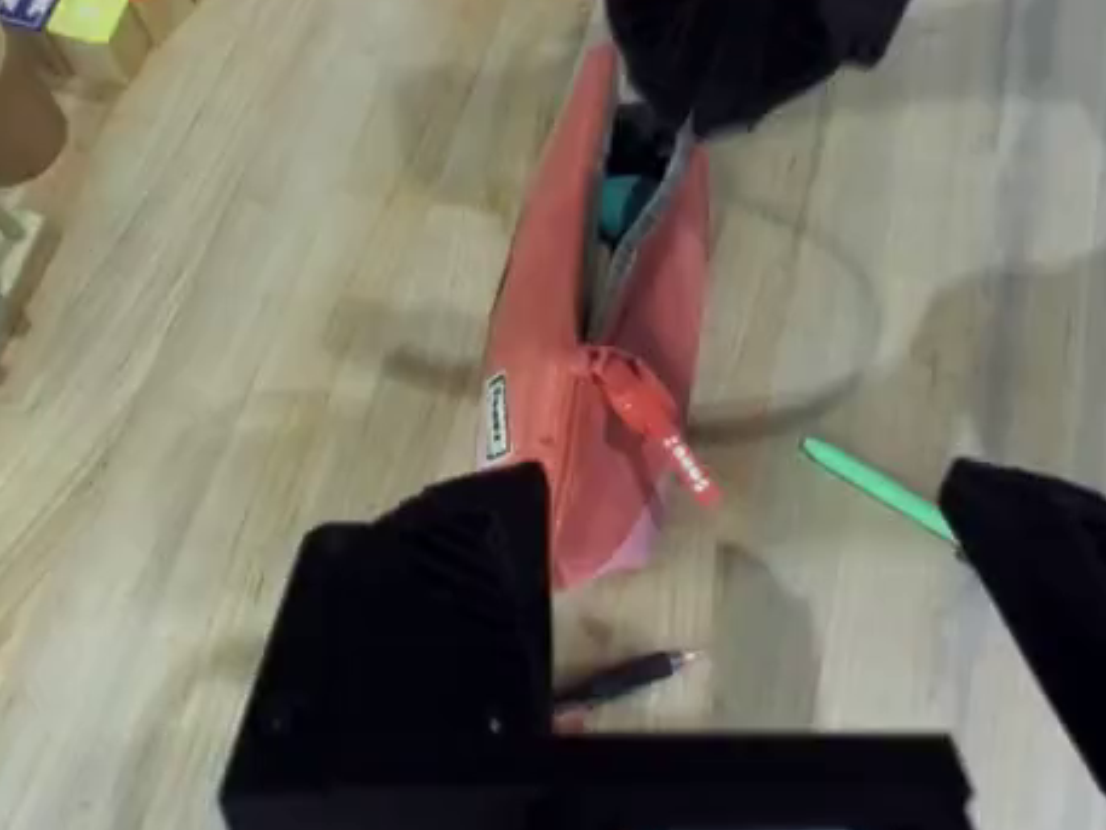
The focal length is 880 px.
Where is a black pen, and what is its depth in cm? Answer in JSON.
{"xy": [647, 669], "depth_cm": 36.3}
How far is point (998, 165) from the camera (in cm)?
46.4
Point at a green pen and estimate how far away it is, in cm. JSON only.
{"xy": [826, 453], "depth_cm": 39.9}
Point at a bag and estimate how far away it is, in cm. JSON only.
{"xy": [594, 327], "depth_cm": 32.1}
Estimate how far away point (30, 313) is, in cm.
39.9
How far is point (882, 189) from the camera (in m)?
0.454
